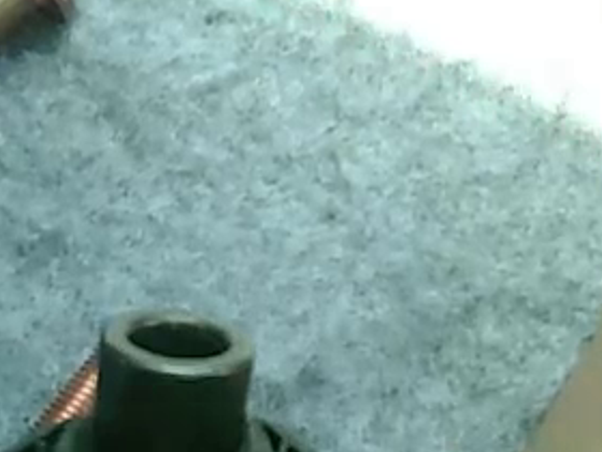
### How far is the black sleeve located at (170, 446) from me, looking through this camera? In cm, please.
11.3 centimeters, roughly.

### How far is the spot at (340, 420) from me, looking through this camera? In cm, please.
19.1 centimeters, roughly.

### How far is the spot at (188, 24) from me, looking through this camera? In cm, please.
21.9 centimeters, roughly.

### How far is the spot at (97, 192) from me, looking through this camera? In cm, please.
20.2 centimeters, roughly.

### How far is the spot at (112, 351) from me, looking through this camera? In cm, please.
11.5 centimeters, roughly.

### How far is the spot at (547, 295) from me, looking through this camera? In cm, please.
20.6 centimeters, roughly.

